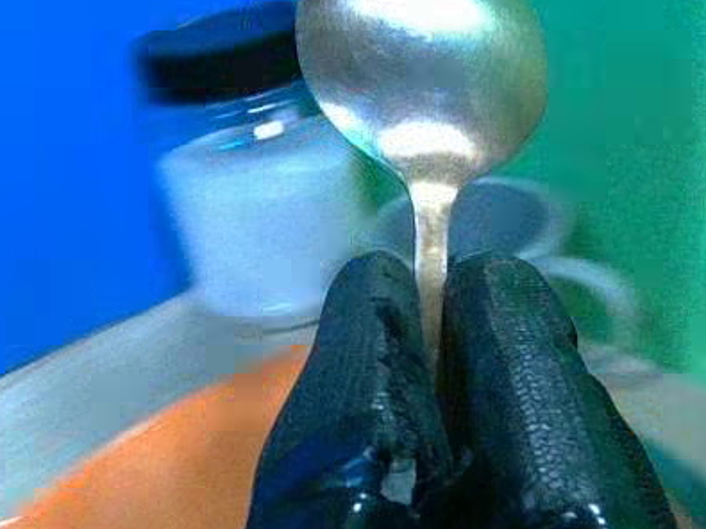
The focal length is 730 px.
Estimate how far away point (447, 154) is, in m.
0.114
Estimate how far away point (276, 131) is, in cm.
35.9
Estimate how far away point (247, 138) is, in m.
0.357
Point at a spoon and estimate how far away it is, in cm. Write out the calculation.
Pixel: (422, 59)
Opposite edges: (364, 152), (546, 73)
Size in pixels = √((546 - 364)² + (152 - 73)²) = 198 px
True size ≈ 3.2 cm
Depth = focal length · true size / size in pixels = 730 · 3.2 / 198 = 11.8 cm
